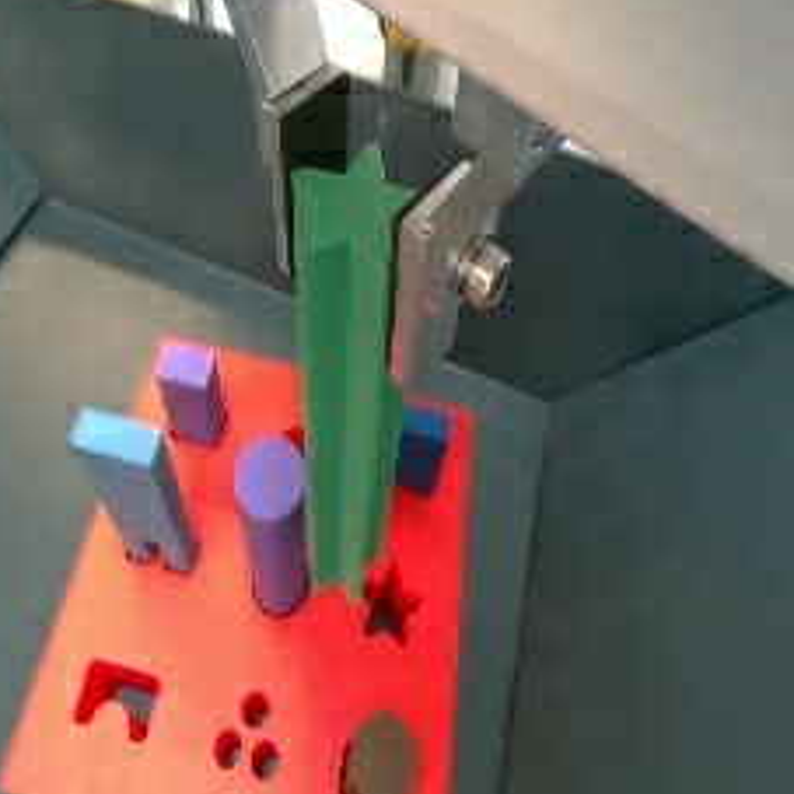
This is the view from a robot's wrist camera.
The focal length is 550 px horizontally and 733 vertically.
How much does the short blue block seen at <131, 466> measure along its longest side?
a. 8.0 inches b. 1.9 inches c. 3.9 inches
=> c
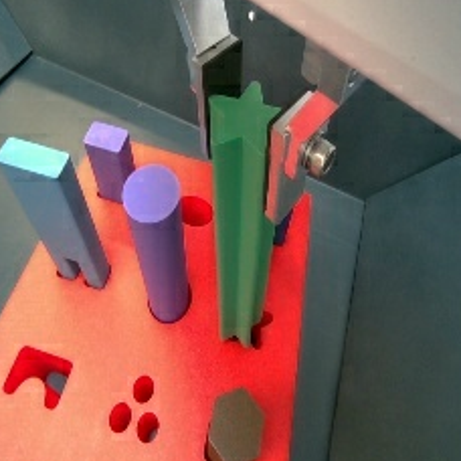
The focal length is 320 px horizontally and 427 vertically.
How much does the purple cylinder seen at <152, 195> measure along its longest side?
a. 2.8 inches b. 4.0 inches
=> b
